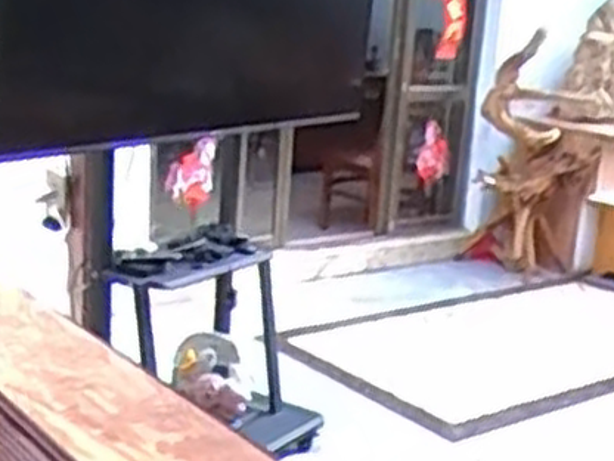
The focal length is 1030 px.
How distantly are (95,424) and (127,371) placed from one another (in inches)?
7.13

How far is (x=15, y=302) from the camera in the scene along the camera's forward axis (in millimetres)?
1879

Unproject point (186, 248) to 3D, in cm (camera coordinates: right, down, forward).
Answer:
(-31.9, 4.9, 274.1)

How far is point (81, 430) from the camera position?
1.420 m

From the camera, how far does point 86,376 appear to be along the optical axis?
1.623 m

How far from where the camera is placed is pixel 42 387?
1.541 m

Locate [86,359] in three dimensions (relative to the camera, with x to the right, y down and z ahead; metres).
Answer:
(-0.365, 0.214, 1.704)

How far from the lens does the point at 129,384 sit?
5.252 feet

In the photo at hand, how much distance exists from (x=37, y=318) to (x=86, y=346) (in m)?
0.152

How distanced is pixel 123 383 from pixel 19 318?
13.27 inches

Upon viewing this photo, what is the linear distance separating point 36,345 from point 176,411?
1.371 feet

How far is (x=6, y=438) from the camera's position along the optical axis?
4.088ft

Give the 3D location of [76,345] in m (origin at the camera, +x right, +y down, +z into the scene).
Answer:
(-0.394, 0.196, 1.759)

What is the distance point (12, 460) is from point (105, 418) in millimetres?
263

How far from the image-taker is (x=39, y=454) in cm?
126.5

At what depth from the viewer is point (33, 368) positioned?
1.610 meters

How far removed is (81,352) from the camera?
68.10 inches
